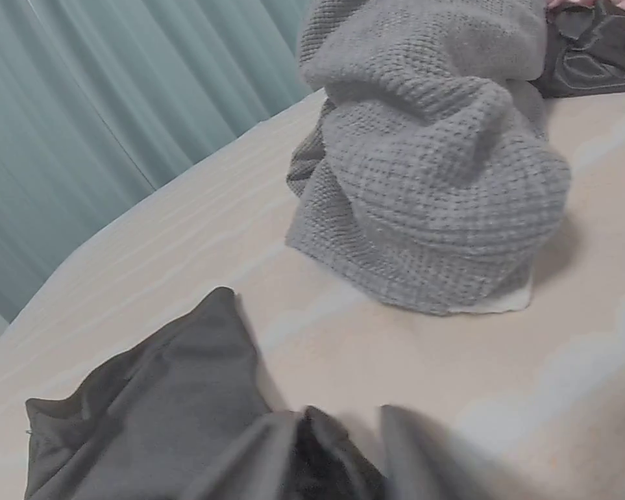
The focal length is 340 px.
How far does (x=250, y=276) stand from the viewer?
19.9 cm

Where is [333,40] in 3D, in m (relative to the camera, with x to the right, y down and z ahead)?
(0.010, -0.104, 0.150)

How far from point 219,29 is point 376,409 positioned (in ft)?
4.478

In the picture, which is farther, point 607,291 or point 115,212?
point 115,212

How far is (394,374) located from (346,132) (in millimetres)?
83

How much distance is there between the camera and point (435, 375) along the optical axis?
9.0cm

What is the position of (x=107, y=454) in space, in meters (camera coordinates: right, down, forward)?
(-0.088, 0.087, 0.118)

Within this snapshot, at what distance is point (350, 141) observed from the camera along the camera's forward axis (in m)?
0.110

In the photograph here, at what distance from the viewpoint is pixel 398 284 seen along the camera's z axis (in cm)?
10.8

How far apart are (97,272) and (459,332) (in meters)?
0.573

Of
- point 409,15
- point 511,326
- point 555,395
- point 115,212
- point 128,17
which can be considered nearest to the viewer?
point 555,395

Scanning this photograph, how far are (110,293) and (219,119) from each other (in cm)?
108.1

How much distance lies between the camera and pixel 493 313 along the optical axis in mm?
94

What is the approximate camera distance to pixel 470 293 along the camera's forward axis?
90mm

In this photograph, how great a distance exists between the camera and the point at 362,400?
0.314 ft

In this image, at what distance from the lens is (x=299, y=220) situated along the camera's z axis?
0.152m

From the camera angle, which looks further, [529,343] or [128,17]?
[128,17]

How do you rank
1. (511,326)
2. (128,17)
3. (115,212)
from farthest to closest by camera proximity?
(115,212)
(128,17)
(511,326)

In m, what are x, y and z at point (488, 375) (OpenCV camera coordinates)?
(0.047, 0.034, 0.081)

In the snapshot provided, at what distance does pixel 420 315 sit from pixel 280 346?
58 mm

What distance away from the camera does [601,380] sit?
6.2cm

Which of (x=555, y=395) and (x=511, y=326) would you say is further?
(x=511, y=326)

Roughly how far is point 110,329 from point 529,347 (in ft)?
0.964
